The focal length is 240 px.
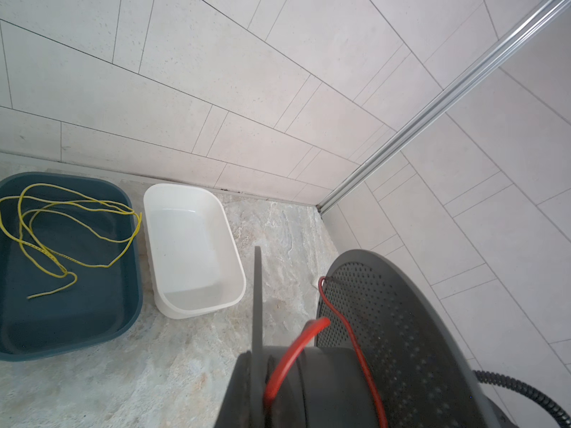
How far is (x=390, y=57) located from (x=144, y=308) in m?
0.67

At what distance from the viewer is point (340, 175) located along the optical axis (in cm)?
86.1

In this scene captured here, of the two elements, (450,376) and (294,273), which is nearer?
(450,376)

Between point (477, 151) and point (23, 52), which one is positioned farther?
point (477, 151)

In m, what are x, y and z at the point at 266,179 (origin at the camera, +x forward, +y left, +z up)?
(0.724, 0.062, 0.093)

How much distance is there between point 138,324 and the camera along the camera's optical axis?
340mm

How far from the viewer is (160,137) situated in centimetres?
47.5

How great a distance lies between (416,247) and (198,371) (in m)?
0.66

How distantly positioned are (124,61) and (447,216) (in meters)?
0.80

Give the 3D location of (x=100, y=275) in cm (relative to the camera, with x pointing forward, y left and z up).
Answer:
(33.6, 29.1, -8.9)

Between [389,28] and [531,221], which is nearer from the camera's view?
[389,28]

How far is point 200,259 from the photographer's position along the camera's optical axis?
1.553ft

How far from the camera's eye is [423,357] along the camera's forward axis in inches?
3.63

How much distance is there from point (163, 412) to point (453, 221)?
0.76 metres

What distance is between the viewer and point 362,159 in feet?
2.74

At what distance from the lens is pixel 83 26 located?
305mm

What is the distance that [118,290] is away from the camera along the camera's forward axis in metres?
0.34

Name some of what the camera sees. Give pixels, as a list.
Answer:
- yellow-green wire (71,222)
- empty white tub (196,307)
